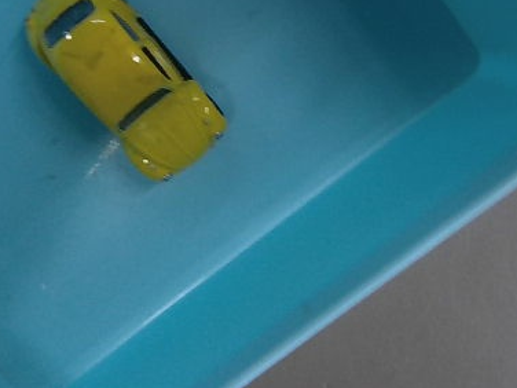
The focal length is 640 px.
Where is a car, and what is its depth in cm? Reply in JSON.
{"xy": [84, 32], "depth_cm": 27.6}
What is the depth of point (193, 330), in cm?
30.4
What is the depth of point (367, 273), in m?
0.245
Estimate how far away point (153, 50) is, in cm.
29.4
